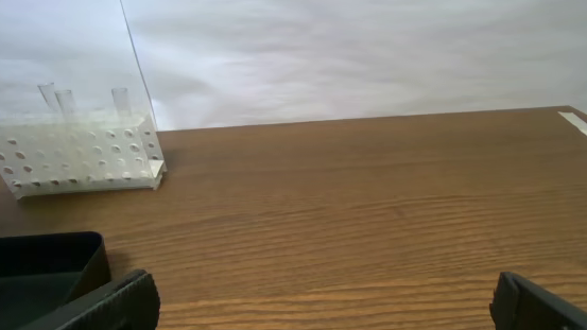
### If the camera had to face away from the white perforated plastic rack at (x=79, y=152), which way would it rotate, right or left?
Right

### To push the black rectangular plastic tray at (x=46, y=267) aside, should the gripper travel along the left or right part of the frame?
Left

